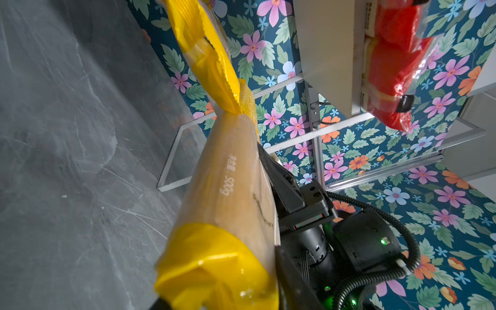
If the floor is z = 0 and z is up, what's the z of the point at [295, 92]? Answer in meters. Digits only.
0.34

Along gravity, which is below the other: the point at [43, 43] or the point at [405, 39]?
point at [43, 43]

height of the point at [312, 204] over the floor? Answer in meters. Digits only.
0.23

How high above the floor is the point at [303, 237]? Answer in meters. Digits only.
0.21

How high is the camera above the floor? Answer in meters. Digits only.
0.21

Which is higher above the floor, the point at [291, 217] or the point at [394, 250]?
point at [394, 250]

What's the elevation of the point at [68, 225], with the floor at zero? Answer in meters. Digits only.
0.00

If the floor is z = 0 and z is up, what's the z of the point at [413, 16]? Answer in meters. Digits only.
0.34

